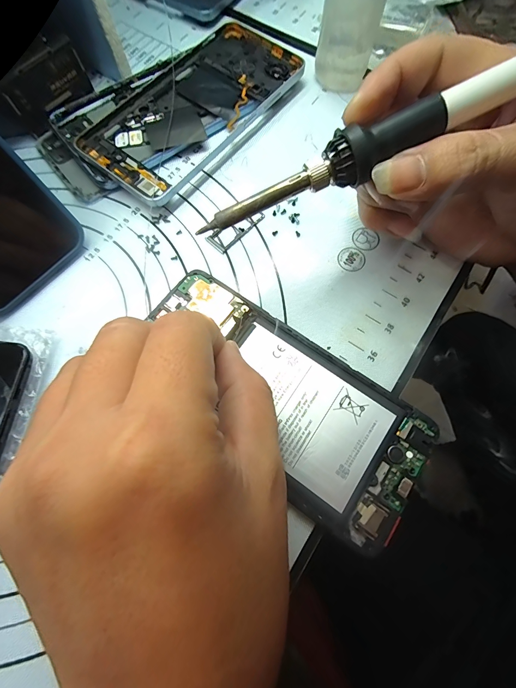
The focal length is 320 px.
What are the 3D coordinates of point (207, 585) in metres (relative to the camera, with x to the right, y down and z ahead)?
(-0.011, 0.053, 0.070)

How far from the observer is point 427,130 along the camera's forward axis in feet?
0.418

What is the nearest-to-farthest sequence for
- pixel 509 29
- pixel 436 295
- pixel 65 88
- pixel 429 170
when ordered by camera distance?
pixel 429 170, pixel 436 295, pixel 65 88, pixel 509 29

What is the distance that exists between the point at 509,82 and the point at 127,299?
0.201 metres

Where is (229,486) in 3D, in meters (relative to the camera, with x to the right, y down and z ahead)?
(-0.007, 0.036, 0.080)

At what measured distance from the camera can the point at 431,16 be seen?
25.0 centimetres

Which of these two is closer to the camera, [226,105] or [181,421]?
[181,421]

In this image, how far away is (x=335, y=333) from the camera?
0.589 ft

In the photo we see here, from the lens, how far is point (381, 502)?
14.6cm

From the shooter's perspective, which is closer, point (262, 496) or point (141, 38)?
point (262, 496)

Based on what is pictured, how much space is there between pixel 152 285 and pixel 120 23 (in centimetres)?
24.6

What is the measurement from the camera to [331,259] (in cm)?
19.5

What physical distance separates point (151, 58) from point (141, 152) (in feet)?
0.349

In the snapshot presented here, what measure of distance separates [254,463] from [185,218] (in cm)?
16.5

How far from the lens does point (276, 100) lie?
22.9 centimetres

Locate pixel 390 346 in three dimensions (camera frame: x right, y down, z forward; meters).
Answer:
(0.074, 0.002, 0.176)

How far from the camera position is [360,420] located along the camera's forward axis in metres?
0.156

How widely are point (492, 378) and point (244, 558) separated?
1.515 ft

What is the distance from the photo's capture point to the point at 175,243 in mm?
198

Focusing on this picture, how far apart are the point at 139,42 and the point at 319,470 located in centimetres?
34.6

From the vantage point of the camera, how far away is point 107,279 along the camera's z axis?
0.627 feet

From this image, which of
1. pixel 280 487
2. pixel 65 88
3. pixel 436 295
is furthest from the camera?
pixel 65 88
